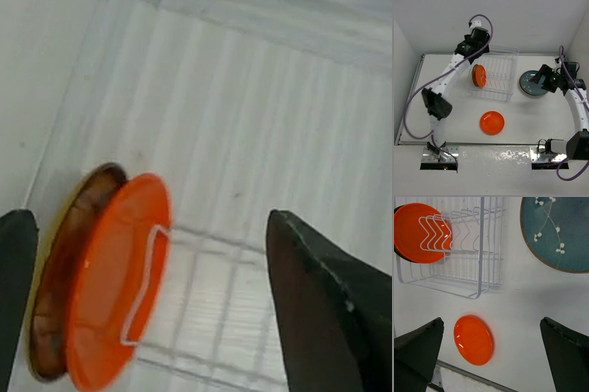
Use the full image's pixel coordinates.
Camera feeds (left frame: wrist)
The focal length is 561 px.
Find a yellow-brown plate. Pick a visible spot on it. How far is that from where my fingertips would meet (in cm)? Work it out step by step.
Where the fingertips would meet: at (147, 222), depth ≈ 14.9 cm
Yellow-brown plate: at (56, 282), depth ≈ 30.2 cm
Forward = object depth - fingertip depth = 30.2 - 14.9 = 15.3 cm
Right of the fingertips ≈ -5.5 cm
Down from the fingertips ≈ 4.9 cm
Straight-line distance = √(forward² + right² + down²) = √(15.3² + (-5.5)² + 4.9²) = 17.0 cm
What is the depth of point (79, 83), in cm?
47.6
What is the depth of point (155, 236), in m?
0.396
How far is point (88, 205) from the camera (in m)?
0.325
